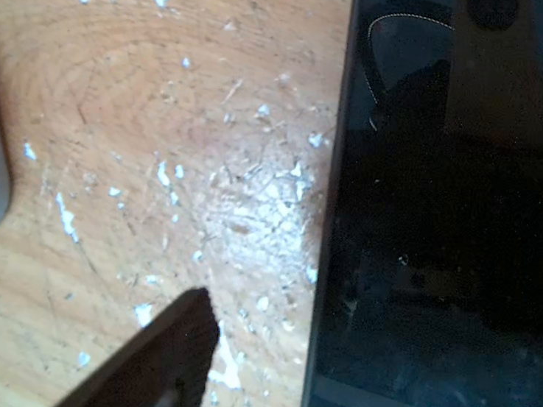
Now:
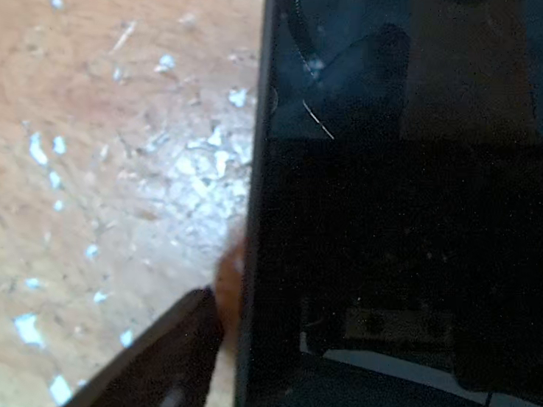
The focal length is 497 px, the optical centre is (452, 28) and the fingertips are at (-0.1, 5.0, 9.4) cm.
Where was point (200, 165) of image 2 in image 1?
[284, 191]
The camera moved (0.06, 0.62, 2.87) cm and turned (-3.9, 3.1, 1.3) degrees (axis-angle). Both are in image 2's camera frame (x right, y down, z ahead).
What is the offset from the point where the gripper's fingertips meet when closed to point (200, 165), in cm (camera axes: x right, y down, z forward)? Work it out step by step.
Same point in image 1: (284, 191)
Lens distortion: small
With the camera's turn undone = (284, 191) rotated by (3.9, -3.1, -1.3) degrees = (261, 161)
Parallax in x = 261 - 200 = 61 px
Pixels from centre = 261 - 452 = -191 px
Depth = (focal length * move right - pixels from centre * move ahead) / parallax = (497 * 0.06 - (-191) * 2.87) / 61 = (29.82 - (-548.17)) / 61 = 577.99 / 61 = 9.5 cm
Right of the camera ≈ -4.8 cm
Down from the camera ≈ 2.4 cm
Offset = (right, down, depth) - fingertips = (-4.8, 2.4, 9.5) - (-0.1, 5.0, 9.4) = (-4.7, -2.6, 0.1) cm
Between the fingers? no
